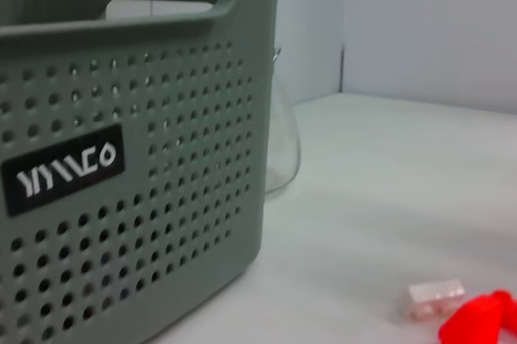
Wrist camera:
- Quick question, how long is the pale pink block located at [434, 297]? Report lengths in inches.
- 1.3 in
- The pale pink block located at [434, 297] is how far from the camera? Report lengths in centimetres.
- 33.1 cm
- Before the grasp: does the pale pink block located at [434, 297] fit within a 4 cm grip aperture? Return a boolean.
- true
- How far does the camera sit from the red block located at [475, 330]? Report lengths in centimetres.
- 28.8 cm
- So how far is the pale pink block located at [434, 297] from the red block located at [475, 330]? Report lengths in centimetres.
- 4.3 cm
